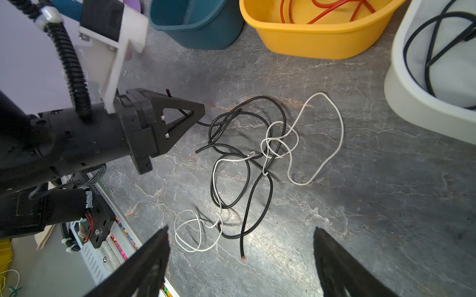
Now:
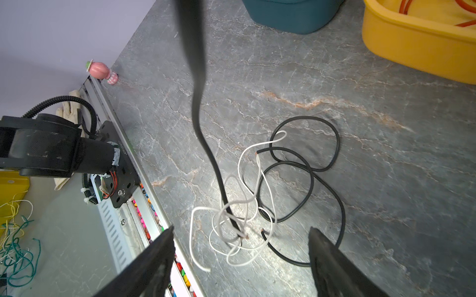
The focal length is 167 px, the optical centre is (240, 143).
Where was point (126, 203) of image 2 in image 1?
[105, 240]
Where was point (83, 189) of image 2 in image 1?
[64, 240]
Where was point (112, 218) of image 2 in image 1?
[95, 259]
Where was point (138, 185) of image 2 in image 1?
[114, 219]
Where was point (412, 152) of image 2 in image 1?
[316, 123]
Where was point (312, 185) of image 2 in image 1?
[249, 173]
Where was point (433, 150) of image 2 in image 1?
[329, 117]
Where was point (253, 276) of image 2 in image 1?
[221, 269]
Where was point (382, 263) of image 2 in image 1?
[312, 222]
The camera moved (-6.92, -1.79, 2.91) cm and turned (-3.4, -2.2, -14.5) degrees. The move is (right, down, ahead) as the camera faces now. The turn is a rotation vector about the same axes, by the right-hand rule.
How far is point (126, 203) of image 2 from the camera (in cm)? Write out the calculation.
Match in image 1: (105, 240)
Lens distortion: small, but non-square pixels can throw off triangulation
Depth by eye: about 32.4 cm
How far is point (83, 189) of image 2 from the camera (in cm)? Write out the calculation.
Match in image 1: (64, 240)
Lens distortion: small, but non-square pixels can throw off triangulation
Depth by eye: about 36.8 cm
